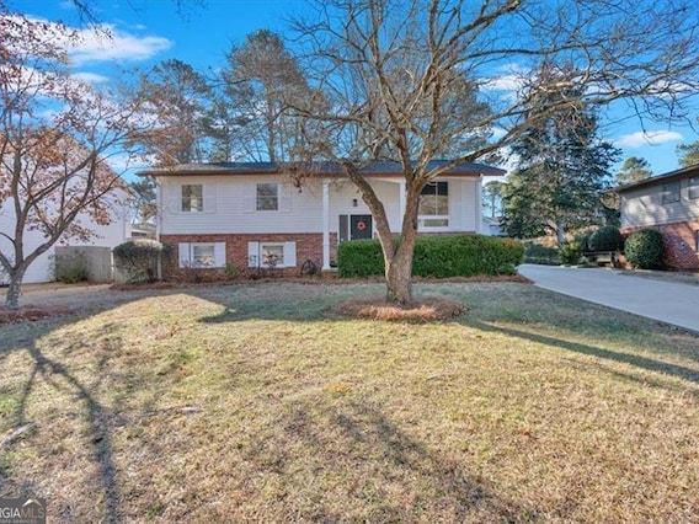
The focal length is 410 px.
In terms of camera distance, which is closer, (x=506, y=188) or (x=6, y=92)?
(x=6, y=92)

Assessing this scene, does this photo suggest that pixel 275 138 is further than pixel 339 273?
No

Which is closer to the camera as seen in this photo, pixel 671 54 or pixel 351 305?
pixel 671 54

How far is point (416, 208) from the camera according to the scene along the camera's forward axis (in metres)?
8.07

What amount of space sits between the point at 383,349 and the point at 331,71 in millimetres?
5080

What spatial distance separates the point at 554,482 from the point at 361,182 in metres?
6.42

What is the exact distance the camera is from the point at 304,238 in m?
16.3

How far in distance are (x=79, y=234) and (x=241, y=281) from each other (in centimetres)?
490

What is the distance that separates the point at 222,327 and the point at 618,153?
31607 millimetres

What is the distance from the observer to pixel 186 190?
16554mm

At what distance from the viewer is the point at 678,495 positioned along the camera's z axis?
2.22 metres

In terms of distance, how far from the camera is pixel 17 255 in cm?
944

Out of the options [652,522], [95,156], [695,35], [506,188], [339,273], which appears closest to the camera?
[652,522]

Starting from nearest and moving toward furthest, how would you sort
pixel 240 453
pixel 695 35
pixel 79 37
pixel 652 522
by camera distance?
1. pixel 652 522
2. pixel 240 453
3. pixel 695 35
4. pixel 79 37

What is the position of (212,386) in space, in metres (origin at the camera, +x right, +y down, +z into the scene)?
(-1.32, 1.21, 4.05)

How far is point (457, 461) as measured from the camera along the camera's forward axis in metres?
2.60

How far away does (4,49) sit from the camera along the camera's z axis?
645cm

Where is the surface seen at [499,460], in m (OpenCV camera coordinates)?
(0.95, 1.26, 2.59)

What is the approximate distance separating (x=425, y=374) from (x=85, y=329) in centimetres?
603

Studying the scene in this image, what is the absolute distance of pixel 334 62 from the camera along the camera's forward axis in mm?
7283

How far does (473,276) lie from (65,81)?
1176cm

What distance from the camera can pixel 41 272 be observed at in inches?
714

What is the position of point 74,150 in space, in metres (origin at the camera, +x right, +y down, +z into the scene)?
(-6.60, -2.68, 10.18)
